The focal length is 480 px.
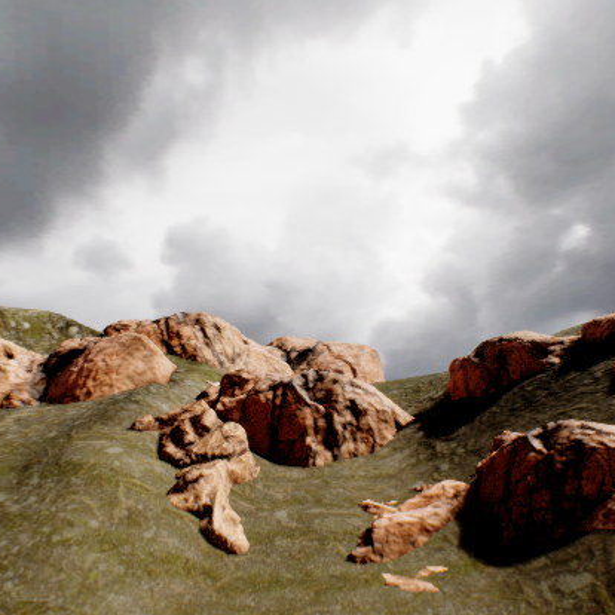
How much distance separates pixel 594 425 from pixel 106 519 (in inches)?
675

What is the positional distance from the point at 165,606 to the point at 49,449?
37.7ft

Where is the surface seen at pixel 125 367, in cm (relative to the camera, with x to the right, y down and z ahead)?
(-1320, 446, 3359)

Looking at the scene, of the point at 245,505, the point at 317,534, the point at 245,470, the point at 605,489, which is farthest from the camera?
the point at 245,470

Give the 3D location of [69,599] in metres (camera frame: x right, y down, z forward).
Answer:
(-6.88, 8.44, 13.12)

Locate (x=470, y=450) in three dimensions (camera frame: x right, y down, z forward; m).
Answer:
(7.73, 6.96, 23.00)

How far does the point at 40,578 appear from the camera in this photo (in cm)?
1376

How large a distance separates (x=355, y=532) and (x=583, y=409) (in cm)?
1070

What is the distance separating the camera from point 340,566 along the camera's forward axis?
15.4 meters

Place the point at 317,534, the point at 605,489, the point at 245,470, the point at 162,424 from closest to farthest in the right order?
1. the point at 605,489
2. the point at 317,534
3. the point at 245,470
4. the point at 162,424

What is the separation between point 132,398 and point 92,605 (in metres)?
17.8

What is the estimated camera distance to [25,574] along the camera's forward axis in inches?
546

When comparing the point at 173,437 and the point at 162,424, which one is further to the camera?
the point at 162,424

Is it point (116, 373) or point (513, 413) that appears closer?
point (513, 413)

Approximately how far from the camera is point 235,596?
1405cm

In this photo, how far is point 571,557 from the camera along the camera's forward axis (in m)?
13.0

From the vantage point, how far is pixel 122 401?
94.9ft

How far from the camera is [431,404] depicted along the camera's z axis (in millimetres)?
33813

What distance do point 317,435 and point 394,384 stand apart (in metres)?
21.3

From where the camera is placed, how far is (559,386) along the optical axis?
76.8 ft

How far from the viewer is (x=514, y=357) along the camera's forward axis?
92.3 feet

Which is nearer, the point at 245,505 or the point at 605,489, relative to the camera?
the point at 605,489

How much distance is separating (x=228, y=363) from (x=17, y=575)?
44.9 metres
